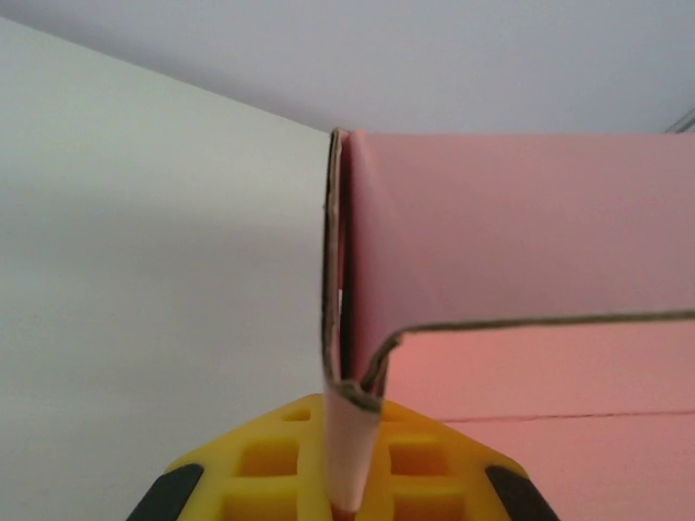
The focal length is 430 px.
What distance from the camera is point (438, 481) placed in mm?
61

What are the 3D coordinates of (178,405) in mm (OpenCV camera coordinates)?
(-103, 88, 259)

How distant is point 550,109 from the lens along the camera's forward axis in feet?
2.13

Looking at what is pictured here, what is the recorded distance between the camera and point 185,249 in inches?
13.09

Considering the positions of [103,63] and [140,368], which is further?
[103,63]

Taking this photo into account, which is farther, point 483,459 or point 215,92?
point 215,92

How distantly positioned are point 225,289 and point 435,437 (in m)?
0.28

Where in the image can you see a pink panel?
(511, 240)

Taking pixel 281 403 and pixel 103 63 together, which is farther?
pixel 103 63

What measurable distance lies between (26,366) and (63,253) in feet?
0.26

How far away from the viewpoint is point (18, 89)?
341mm

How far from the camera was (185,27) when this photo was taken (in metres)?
0.46

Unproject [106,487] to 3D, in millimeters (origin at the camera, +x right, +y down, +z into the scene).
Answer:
(-123, 116, 216)

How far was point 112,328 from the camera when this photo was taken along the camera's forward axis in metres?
0.27

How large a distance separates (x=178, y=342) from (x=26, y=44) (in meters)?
0.32

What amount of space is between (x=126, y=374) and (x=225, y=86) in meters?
0.38

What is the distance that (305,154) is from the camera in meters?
0.50

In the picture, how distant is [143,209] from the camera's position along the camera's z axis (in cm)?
33.4
